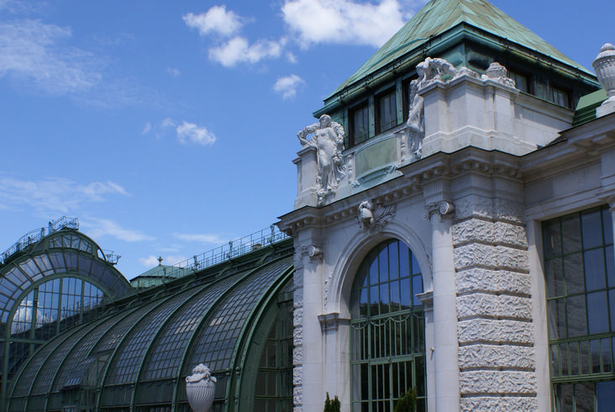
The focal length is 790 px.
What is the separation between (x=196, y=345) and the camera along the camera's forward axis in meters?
33.1

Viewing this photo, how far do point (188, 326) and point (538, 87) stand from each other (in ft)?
60.5

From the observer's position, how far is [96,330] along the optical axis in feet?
155

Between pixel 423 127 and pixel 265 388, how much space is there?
40.6 ft

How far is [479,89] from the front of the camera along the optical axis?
878 inches

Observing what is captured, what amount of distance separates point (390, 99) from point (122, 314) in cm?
2806

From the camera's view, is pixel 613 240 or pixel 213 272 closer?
pixel 613 240

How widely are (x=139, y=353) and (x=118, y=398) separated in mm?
2371

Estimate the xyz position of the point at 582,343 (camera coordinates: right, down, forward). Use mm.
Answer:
(6906, 3448, 19713)

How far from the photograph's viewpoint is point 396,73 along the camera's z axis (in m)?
25.4

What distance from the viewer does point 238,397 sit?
29.0 meters

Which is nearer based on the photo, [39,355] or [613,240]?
[613,240]

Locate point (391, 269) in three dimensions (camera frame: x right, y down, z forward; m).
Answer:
(2.61, 1.96, 24.34)

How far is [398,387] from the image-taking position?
2322 cm

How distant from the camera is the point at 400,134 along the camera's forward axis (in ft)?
79.6

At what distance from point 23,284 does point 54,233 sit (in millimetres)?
4686

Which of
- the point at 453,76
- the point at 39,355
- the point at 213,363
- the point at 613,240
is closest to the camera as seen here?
the point at 613,240

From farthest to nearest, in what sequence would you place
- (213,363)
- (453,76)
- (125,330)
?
(125,330) → (213,363) → (453,76)

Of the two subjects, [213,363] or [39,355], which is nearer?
[213,363]

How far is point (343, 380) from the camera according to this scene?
24963 mm

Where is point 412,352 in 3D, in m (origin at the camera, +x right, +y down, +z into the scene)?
(3.05, 4.27, 22.91)

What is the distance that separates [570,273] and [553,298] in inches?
31.0

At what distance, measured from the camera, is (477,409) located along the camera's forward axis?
19.6 metres
